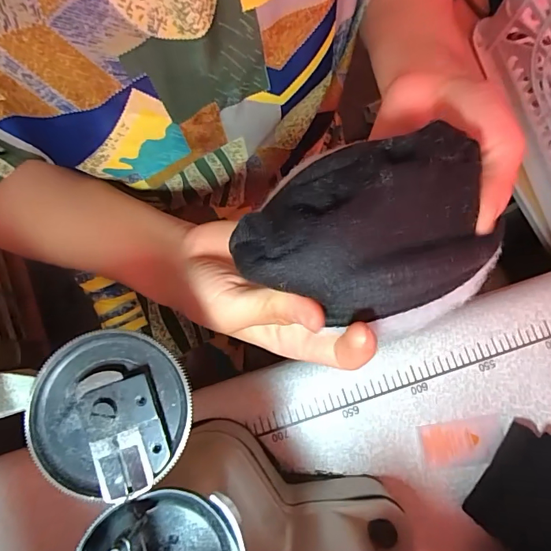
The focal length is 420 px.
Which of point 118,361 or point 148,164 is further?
point 148,164

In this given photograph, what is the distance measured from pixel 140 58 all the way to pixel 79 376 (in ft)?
0.569

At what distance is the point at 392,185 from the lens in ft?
0.558

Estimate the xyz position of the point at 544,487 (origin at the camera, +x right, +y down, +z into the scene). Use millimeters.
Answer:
(165, 131, 258)

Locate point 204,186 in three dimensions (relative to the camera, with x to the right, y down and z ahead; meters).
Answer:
(-0.067, -0.084, 0.395)

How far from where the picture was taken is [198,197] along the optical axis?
41.6 centimetres

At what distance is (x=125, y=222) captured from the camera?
11.00 inches

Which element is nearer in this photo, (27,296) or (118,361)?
(118,361)

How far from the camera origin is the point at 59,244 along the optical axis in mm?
298

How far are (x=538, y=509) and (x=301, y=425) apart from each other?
15.1 cm

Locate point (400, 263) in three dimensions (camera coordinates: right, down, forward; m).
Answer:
(0.052, -0.005, 0.173)

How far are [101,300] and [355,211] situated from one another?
40.3 centimetres

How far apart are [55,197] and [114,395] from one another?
20.1 cm

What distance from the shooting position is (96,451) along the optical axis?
0.480 feet

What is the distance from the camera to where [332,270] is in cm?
17.4

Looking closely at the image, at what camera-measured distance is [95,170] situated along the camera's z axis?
292mm

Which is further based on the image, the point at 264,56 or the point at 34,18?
the point at 264,56

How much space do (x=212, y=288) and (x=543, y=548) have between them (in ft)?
0.809

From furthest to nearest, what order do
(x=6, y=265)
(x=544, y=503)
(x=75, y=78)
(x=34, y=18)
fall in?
(x=6, y=265)
(x=544, y=503)
(x=75, y=78)
(x=34, y=18)

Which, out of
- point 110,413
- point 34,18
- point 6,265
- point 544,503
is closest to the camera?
point 110,413

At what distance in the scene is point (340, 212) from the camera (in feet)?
0.558

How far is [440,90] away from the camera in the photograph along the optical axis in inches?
8.72

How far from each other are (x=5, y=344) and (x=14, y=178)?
1.581ft
